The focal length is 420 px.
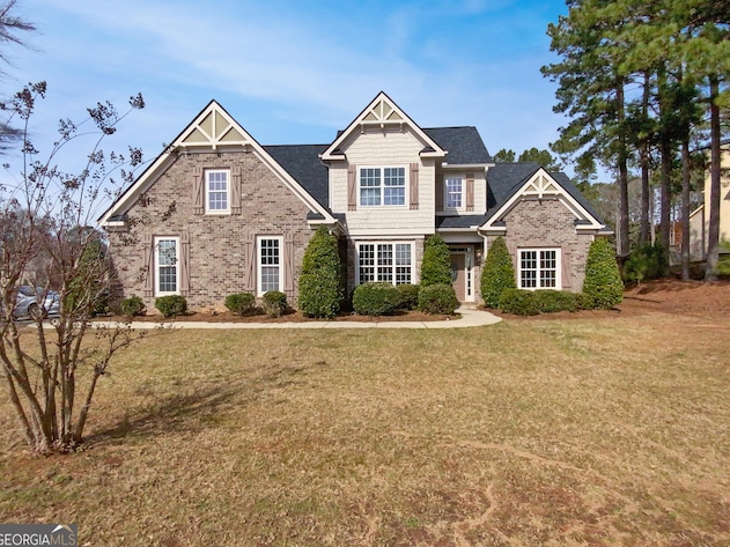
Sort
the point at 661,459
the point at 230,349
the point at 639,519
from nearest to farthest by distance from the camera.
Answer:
1. the point at 639,519
2. the point at 661,459
3. the point at 230,349

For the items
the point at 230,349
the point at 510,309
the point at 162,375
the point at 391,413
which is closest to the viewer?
the point at 391,413

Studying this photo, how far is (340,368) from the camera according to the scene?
312 inches

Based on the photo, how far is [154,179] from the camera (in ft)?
51.2

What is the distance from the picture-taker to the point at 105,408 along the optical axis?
5.86 metres

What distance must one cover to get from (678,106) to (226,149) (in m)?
21.5

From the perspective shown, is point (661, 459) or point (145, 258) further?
point (145, 258)

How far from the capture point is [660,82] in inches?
787

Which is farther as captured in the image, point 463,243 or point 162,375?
point 463,243

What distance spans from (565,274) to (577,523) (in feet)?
46.7

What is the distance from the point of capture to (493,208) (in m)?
17.3

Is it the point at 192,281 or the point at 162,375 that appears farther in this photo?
the point at 192,281

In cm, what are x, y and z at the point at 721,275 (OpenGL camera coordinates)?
(1721, -11, -2021)

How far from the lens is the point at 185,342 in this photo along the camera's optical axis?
10.3 meters

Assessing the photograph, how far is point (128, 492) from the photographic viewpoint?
3698mm

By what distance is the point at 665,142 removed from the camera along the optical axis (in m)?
21.8

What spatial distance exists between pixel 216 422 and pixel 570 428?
4460 millimetres

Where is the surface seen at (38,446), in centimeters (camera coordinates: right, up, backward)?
(-338, -179, -432)

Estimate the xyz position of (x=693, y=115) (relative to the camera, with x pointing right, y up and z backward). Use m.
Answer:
(15.65, 7.55, -19.94)

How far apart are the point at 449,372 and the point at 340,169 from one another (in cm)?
1096

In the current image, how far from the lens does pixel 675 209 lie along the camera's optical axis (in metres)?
58.6

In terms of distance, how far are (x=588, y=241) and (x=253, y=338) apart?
42.6ft

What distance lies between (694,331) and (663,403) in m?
7.25
